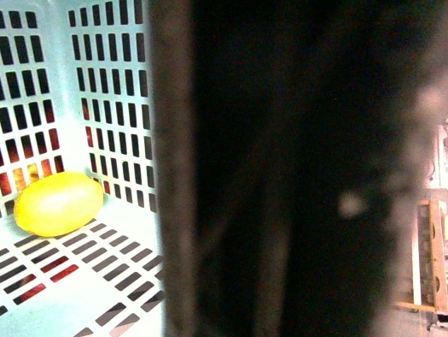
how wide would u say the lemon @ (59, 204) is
roughly 0.057 m
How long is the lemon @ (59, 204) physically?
roughly 0.084 m
